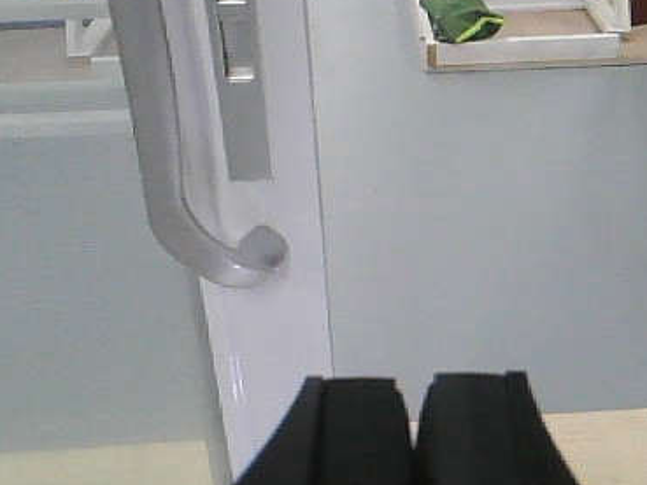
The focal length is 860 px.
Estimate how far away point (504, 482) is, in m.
0.089
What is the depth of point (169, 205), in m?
0.448
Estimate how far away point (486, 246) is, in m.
1.859
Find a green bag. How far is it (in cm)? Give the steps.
Position in the image: (462, 18)
Opposite edges: (432, 26), (482, 0)
Span in the image = √((482 − 432)² + (26 − 0)²) = 56 px
True span ≈ 17.8 cm
Depth = focal length × true span / span in the image = 860 × 17.8 / 56 = 273.4 cm
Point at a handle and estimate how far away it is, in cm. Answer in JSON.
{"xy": [235, 267], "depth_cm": 47.8}
